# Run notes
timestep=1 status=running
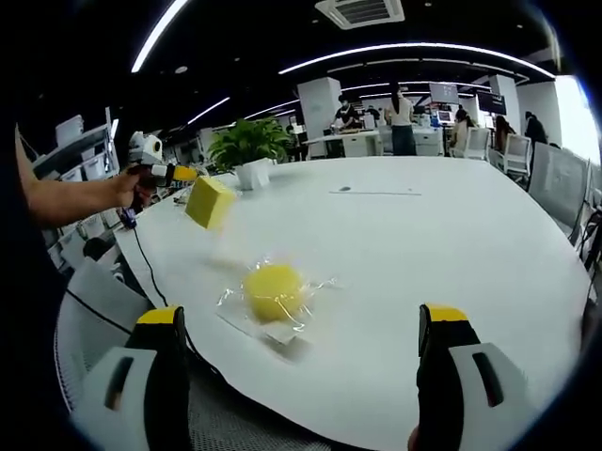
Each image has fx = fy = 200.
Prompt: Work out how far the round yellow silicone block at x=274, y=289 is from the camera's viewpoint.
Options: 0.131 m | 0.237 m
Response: 0.237 m

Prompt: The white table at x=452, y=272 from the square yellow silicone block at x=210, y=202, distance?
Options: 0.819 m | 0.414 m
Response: 0.414 m

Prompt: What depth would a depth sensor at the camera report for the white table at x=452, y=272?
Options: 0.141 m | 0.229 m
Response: 0.229 m

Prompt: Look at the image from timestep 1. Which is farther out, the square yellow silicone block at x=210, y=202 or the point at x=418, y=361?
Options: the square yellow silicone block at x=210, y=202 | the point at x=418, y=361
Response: the square yellow silicone block at x=210, y=202

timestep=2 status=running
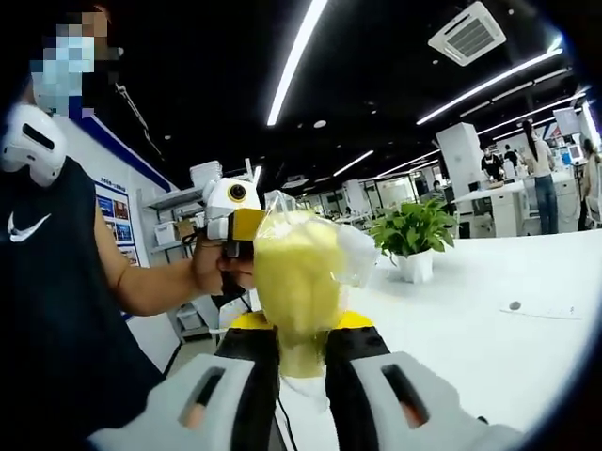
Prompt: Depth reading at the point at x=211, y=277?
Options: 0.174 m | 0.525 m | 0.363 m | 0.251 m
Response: 0.251 m

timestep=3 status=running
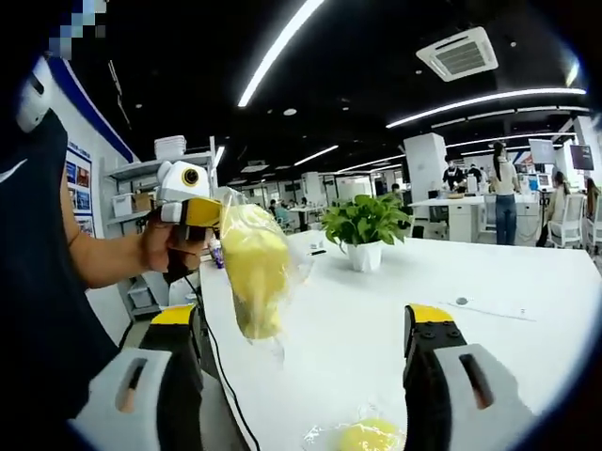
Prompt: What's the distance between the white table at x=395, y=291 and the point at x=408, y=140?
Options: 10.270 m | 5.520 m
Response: 5.520 m

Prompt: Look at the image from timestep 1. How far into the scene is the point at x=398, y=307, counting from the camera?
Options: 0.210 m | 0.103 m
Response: 0.210 m

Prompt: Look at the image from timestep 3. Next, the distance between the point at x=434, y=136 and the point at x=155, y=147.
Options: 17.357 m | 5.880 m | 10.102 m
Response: 5.880 m

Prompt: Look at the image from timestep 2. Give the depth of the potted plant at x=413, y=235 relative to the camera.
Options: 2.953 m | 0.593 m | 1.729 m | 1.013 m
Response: 0.593 m

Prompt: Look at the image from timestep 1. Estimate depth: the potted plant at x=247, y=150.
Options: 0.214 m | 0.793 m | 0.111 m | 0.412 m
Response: 0.793 m

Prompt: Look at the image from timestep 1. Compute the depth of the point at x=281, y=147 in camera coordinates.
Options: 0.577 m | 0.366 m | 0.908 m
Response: 0.908 m

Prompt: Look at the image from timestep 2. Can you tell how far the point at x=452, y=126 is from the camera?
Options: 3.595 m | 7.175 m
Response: 3.595 m

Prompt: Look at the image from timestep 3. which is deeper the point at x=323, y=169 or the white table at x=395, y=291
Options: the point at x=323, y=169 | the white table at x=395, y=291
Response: the point at x=323, y=169

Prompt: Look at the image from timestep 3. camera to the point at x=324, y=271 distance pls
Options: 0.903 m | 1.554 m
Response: 0.903 m

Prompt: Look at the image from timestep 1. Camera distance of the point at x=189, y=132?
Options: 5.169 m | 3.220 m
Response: 5.169 m

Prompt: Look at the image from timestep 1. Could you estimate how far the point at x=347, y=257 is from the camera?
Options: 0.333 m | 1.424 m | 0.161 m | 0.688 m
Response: 0.333 m

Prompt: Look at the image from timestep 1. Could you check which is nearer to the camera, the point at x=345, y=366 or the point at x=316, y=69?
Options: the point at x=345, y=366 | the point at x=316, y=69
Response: the point at x=345, y=366

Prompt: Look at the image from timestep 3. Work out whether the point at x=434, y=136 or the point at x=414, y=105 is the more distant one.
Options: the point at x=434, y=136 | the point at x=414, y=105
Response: the point at x=434, y=136

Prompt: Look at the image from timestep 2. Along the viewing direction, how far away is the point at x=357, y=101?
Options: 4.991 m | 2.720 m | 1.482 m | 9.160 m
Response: 2.720 m

